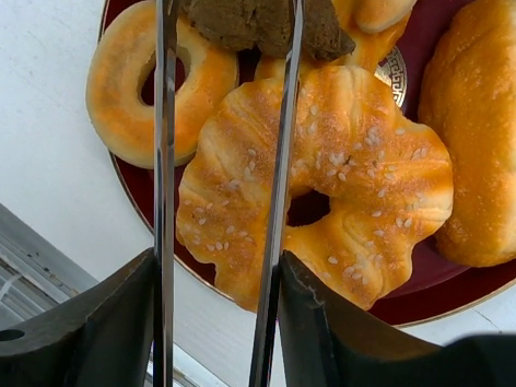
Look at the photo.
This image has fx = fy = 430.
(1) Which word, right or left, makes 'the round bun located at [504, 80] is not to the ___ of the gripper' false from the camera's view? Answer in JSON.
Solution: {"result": "right"}
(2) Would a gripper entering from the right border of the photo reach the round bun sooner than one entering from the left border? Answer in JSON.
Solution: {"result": "yes"}
